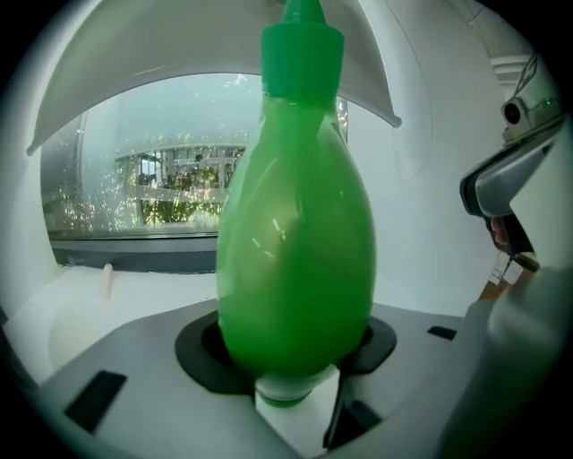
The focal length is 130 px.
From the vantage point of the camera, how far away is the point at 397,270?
22.4 cm

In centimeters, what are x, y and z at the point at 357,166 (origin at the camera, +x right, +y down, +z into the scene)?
(18.6, -16.1, 30.8)

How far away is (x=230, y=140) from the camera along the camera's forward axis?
38.2 cm

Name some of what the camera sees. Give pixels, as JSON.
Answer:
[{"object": "bottle", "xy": [295, 241]}, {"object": "window", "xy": [151, 197]}]

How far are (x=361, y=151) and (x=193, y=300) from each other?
18.42 inches

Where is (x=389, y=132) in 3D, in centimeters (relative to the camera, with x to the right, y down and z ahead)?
(21.6, -20.2, 20.6)

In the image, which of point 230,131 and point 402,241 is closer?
point 402,241

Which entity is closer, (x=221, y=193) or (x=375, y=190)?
(x=375, y=190)

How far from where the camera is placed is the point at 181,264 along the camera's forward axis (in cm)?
22.0

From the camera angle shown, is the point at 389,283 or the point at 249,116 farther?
the point at 249,116

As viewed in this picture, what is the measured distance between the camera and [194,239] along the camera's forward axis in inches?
10.70

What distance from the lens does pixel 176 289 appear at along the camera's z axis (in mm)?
185

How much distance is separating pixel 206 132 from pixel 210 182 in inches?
6.73

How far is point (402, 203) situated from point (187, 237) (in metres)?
0.47

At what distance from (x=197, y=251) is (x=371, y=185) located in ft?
1.30

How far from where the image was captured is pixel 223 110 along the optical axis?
0.34 meters

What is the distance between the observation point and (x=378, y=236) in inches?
10.59

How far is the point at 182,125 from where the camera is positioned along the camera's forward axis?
316 millimetres
